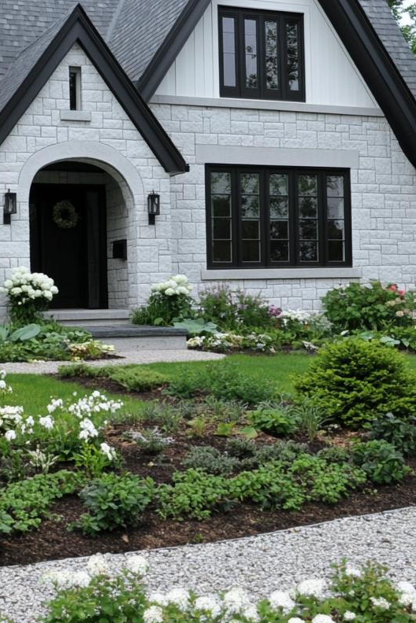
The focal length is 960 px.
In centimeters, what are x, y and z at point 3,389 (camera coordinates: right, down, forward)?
(-152, 58, 717)

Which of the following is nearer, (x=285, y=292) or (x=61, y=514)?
(x=61, y=514)

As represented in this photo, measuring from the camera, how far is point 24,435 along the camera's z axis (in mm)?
6184

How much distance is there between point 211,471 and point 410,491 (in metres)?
1.28

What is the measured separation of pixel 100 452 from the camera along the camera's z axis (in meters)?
6.06

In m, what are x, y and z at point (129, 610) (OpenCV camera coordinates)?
(-0.27, 1.05, 3.42)

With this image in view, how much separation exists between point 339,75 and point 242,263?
397 cm

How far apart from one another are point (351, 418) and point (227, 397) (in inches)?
47.2

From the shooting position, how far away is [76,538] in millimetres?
5014

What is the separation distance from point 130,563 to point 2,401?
4.42 m

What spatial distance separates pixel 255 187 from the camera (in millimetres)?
16845

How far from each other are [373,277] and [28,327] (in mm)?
7157

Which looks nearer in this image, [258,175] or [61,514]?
[61,514]

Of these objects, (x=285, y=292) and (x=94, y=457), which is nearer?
(x=94, y=457)

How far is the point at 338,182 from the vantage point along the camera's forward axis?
1761 cm

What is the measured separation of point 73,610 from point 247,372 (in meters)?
7.14

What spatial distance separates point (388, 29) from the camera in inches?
770

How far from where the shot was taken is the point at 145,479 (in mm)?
5566

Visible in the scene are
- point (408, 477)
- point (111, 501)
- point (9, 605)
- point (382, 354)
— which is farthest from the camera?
point (382, 354)

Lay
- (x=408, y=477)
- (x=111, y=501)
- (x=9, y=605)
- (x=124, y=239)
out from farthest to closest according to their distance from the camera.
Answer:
(x=124, y=239) → (x=408, y=477) → (x=111, y=501) → (x=9, y=605)

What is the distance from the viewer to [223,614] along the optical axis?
3369 millimetres

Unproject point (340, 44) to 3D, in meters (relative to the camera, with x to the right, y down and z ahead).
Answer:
(2.41, -4.86, 17.40)

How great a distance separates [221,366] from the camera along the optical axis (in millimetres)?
8871
